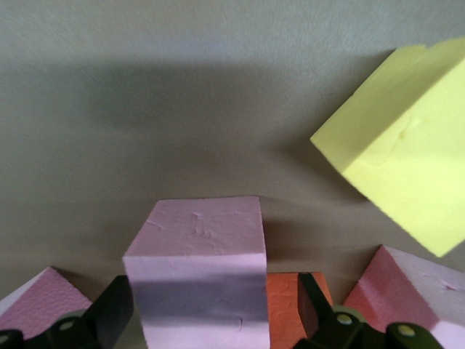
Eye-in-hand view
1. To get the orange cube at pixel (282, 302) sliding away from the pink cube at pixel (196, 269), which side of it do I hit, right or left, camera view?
Left.
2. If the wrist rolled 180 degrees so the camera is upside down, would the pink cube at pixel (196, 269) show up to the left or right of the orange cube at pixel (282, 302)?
Right.
